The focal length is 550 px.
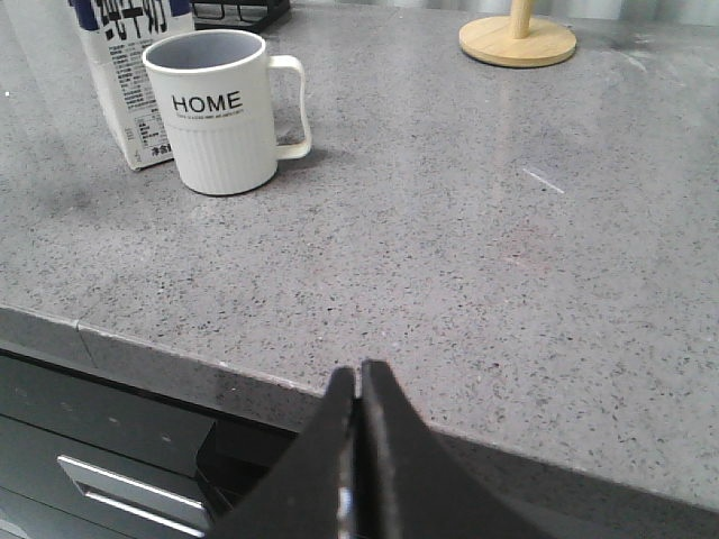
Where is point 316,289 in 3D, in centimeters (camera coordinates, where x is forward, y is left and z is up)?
(32.8, 2.4, -1.9)

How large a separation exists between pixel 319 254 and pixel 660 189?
247 mm

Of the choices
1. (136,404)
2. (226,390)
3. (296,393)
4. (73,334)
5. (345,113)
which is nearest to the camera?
(296,393)

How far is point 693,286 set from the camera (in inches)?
12.54

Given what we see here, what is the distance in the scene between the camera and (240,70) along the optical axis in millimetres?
356

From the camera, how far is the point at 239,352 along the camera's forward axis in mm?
293

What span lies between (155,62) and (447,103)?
26.2cm

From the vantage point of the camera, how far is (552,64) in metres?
0.580

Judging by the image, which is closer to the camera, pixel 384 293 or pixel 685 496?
pixel 685 496

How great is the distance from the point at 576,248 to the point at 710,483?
155mm

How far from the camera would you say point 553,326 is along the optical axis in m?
0.299

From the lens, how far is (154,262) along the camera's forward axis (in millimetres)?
353

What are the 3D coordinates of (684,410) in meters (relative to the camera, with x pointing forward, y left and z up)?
(0.257, -0.151, -0.071)

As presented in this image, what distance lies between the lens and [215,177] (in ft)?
1.301

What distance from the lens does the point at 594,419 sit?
0.835 feet

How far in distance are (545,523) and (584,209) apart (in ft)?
0.682

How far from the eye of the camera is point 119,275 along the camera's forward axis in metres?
0.344

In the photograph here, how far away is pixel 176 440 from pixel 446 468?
0.387 metres

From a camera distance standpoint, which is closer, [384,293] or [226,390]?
[226,390]

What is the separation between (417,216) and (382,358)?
0.422ft

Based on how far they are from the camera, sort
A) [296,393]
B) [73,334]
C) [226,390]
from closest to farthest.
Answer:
[296,393] < [226,390] < [73,334]

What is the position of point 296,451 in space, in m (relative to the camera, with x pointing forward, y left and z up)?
(0.081, 0.009, -0.028)

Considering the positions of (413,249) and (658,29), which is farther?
(658,29)
